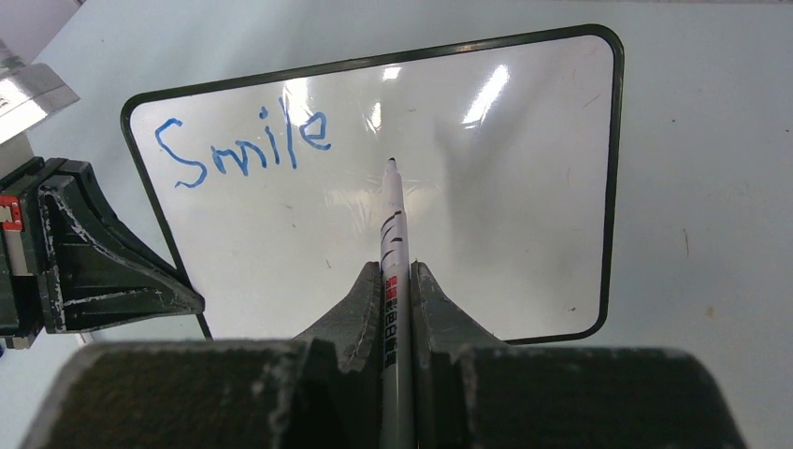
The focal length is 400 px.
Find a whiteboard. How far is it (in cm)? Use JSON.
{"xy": [263, 149], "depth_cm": 26.7}
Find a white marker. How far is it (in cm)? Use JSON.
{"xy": [397, 296], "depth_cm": 10.7}
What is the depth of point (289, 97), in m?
0.253
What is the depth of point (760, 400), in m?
0.275
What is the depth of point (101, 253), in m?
0.252
